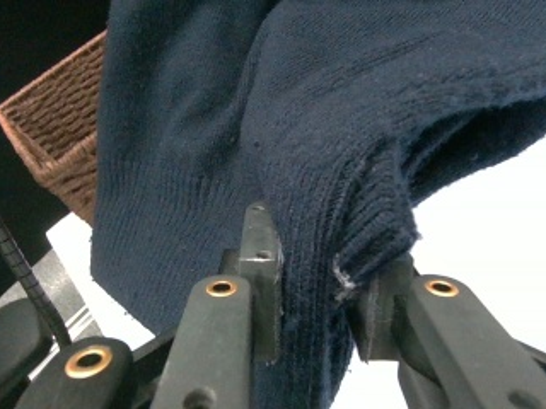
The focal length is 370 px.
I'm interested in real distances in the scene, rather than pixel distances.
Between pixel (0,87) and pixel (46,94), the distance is 80.0cm.
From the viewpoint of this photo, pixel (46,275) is 136.3cm away.
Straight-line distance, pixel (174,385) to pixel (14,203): 141.8cm.
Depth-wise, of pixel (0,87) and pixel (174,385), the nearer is pixel (174,385).
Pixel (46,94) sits 43.7cm from the camera.
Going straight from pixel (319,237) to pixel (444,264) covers 18.0cm.
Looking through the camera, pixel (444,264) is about 22.8cm away.
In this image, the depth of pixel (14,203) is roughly 120.2cm.
